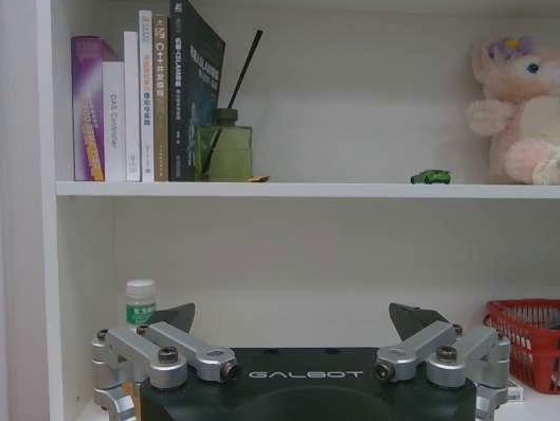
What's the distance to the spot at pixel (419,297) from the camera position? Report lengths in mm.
832
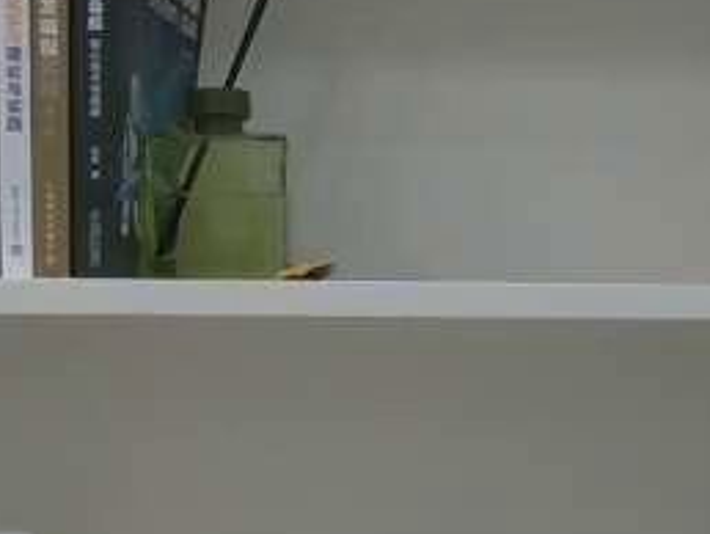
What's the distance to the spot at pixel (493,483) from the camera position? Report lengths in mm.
802
